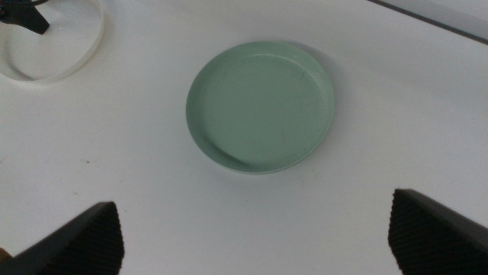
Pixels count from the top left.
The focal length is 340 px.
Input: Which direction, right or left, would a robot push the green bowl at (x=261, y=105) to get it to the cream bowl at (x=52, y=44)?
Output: left
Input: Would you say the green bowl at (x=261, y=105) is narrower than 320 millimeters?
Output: Yes.
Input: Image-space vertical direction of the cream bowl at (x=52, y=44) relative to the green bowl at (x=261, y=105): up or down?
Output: up
